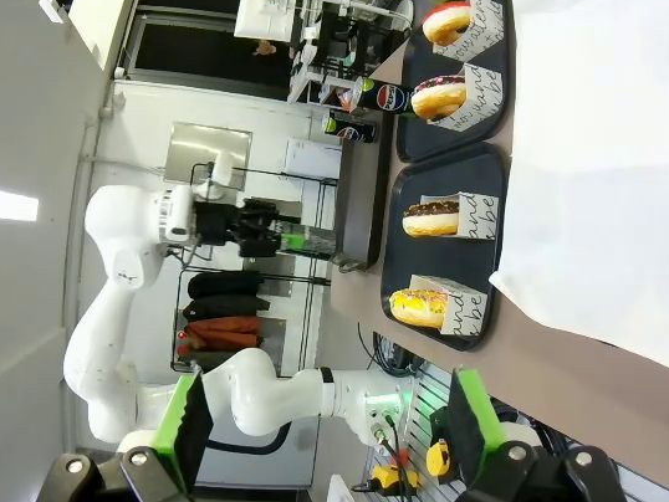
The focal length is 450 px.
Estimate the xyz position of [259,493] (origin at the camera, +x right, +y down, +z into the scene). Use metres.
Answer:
(-0.759, 2.515, 4.151)

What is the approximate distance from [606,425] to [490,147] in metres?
0.356

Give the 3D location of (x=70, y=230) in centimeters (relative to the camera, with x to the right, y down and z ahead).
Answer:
(-202.4, -16.1, 304.8)

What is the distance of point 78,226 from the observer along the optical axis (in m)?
3.196

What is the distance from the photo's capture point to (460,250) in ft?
1.938

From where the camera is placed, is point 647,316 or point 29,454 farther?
point 29,454

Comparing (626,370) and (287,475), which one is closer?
(626,370)

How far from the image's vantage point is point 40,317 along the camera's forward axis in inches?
104.56

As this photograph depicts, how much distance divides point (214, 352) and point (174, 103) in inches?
91.22

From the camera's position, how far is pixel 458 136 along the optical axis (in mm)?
619

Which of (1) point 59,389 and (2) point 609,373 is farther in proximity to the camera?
(1) point 59,389

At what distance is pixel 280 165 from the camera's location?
13.412ft

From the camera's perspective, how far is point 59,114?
250.6 cm

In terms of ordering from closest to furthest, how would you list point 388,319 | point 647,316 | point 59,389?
point 647,316, point 388,319, point 59,389

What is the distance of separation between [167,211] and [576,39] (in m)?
0.581

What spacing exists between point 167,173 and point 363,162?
3190 millimetres

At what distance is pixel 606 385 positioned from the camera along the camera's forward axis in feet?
1.062

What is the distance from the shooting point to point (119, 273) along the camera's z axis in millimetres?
683

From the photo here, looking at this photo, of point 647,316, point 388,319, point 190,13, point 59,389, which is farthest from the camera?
point 190,13

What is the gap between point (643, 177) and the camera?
30.1 cm

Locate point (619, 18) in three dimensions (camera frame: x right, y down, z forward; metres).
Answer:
(0.256, -0.206, 0.305)

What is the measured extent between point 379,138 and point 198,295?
3513 millimetres

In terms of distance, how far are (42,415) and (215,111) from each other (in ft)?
9.661
